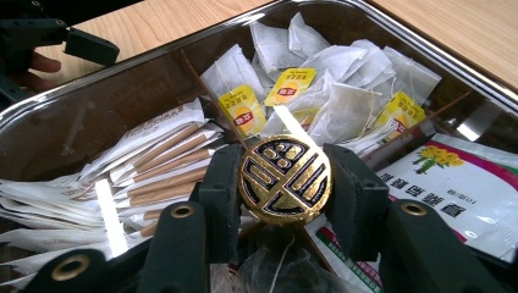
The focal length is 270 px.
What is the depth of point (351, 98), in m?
0.150
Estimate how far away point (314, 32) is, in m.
0.204
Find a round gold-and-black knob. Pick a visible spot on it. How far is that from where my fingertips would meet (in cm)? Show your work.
Where the fingertips would meet: at (279, 161), depth ≈ 11.2 cm
Round gold-and-black knob: at (284, 177), depth ≈ 8.7 cm
Ahead = object depth - fingertip depth = 8.7 - 11.2 = -2.5 cm
Right of the fingertips ≈ -0.1 cm
Down from the fingertips ≈ 0.4 cm
Distance = sqrt(ahead^2 + right^2 + down^2) = sqrt((-2.5)^2 + (-0.1)^2 + 0.4^2) = 2.5 cm
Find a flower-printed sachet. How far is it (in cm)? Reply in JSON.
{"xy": [453, 183], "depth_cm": 12.6}
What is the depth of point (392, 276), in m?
0.066
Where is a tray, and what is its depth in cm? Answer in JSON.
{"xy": [124, 79], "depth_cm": 16.7}
